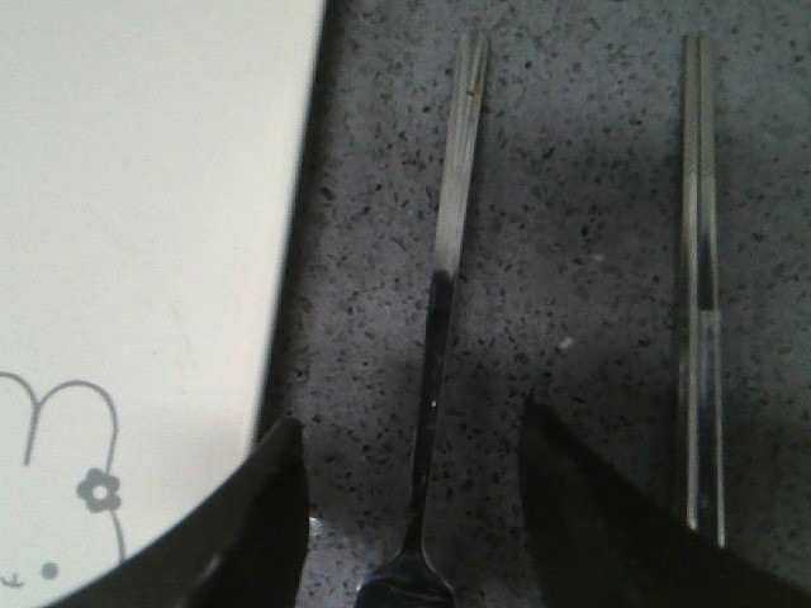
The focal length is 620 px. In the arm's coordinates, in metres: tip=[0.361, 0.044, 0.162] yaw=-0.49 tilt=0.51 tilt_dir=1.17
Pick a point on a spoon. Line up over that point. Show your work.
Spoon: pixel (403, 583)
Going straight down, the gripper lands at: (425, 437)
Offset right in the image ≈ -0.005 m
Offset up in the image ≈ -0.032 m
Image right, in the arm's axes = (cos(yaw), sin(yaw)) = (cos(-0.49), sin(-0.49)) = (0.882, -0.471)
Image up, in the arm's axes = (-sin(yaw), cos(yaw)) = (0.471, 0.882)
Move = offset right × image right + offset up × image up = -0.005 × (0.882, -0.471) + (-0.032) × (0.471, 0.882) = (-0.019, -0.026) m
Goal = tip + move = (0.361, 0.044) + (-0.019, -0.026) = (0.342, 0.018) m
Length of the move = √((-0.019)² + (-0.026)²) = 0.032 m
Lined up already (within 0.02 m)? 0.032 ≥ 0.02, so no
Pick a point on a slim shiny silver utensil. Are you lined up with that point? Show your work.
Slim shiny silver utensil: pixel (700, 442)
Going straight down, the gripper lands at: (425, 437)
Offset right in the image ≈ 0.069 m
Offset up in the image ≈ -0.003 m
Image right, in the arm's axes = (cos(yaw), sin(yaw)) = (cos(-0.49), sin(-0.49)) = (0.882, -0.471)
Image up, in the arm's axes = (-sin(yaw), cos(yaw)) = (0.471, 0.882)
Move = offset right × image right + offset up × image up = 0.069 × (0.882, -0.471) + (-0.003) × (0.471, 0.882) = (0.059, -0.035) m
Goal = tip + move = (0.361, 0.044) + (0.059, -0.035) = (0.420, 0.009) m
Length of the move = √(0.059² + (-0.035)²) = 0.069 m
Lined up (within 0.02 m)? 0.069 ≥ 0.02, so no
